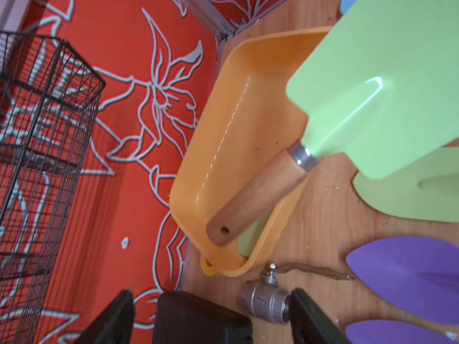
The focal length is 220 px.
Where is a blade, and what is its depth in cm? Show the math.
Position in the image: (420, 272)
Edge pixels: (409, 312), (442, 240)
Apparent span = sqrt((442 - 409)^2 + (312 - 240)^2) = 79 px
Actual span: about 7.2 cm
Depth = focal length * actual span / apparent span = 220 * 7.2 / 79 = 20.1 cm
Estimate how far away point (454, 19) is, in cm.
9.0
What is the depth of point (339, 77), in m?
0.114
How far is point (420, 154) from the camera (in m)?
0.110
